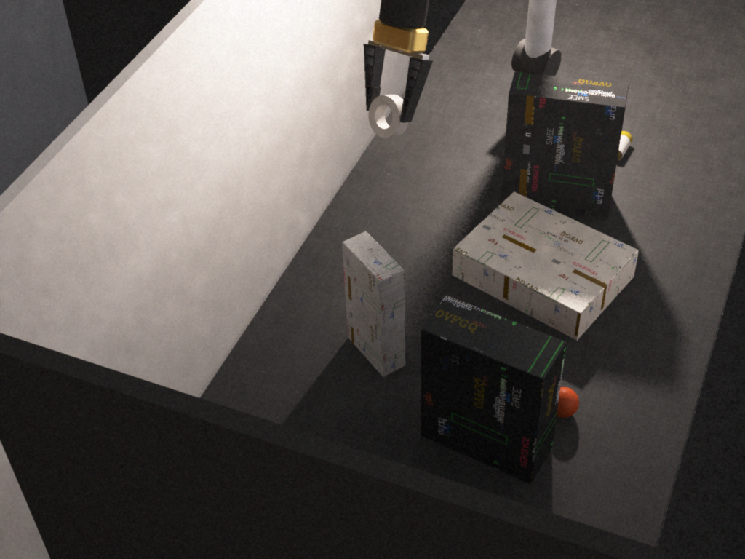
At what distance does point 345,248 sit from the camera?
4.874 ft

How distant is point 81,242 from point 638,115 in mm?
957

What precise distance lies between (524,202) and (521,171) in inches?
2.26

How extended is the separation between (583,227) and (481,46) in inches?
22.45

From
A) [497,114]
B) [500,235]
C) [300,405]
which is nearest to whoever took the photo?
[300,405]

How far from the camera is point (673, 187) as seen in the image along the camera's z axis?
1.83m

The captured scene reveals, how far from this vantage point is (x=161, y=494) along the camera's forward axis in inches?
42.88

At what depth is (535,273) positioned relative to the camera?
5.317 ft

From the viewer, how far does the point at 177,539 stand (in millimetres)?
1141

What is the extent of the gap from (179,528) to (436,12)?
2.53 m

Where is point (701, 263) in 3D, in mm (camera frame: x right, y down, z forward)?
(488, -24, 1704)

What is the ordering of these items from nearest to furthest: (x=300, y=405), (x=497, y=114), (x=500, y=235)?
1. (x=300, y=405)
2. (x=500, y=235)
3. (x=497, y=114)

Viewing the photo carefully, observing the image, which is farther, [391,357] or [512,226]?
[512,226]

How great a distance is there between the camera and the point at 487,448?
1.43 meters

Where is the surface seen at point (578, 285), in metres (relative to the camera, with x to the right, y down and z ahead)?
(0.286, 0.009, 1.601)

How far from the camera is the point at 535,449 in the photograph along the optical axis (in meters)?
1.39

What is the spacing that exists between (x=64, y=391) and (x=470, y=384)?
0.52m

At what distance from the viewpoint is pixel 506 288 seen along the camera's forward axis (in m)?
1.64

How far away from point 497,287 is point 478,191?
0.24 meters

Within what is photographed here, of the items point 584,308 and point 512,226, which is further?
point 512,226

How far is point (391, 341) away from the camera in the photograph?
152.7 centimetres

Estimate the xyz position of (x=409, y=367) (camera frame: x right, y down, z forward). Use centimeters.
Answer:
(5.1, 12.1, 157.6)

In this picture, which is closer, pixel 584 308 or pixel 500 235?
pixel 584 308
